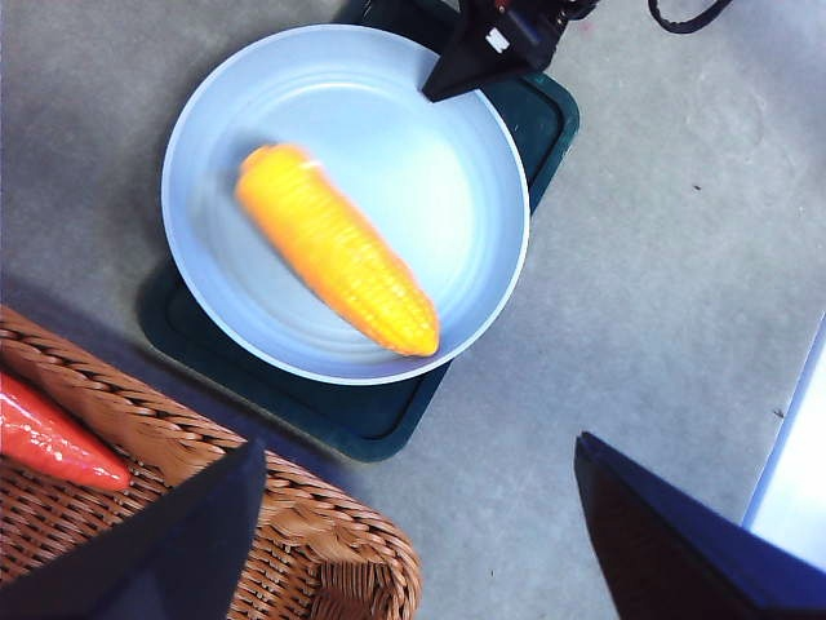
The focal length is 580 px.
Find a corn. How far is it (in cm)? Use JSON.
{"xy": [338, 264], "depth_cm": 31.0}
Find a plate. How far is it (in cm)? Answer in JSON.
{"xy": [452, 155], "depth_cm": 36.5}
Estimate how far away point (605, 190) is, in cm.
39.2
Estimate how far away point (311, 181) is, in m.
0.314
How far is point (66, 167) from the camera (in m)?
0.320
